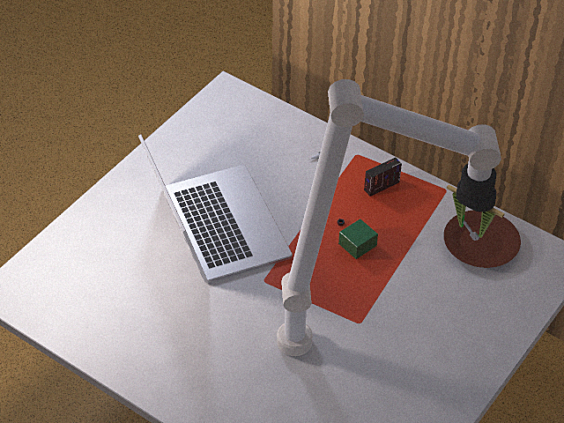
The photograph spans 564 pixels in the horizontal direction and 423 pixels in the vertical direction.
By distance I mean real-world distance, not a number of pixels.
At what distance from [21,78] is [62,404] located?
4.541 feet

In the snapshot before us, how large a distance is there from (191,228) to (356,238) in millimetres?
402

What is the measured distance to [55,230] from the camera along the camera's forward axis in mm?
3195

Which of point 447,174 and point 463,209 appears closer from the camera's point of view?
point 463,209

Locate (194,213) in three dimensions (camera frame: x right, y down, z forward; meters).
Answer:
(-0.215, 0.005, 3.221)

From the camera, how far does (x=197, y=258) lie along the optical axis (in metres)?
3.009

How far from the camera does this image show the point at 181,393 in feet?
9.445

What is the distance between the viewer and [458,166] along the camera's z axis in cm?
364.0

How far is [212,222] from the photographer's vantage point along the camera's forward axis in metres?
3.202

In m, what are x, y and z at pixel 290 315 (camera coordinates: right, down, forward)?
(0.018, 0.229, 2.870)

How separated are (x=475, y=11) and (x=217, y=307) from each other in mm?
978

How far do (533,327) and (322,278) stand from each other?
0.502 m

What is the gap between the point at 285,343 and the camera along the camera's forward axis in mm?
2932

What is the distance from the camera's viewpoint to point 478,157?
8.228 feet

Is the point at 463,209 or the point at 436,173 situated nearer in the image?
the point at 463,209

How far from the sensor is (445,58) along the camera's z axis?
3.415 meters
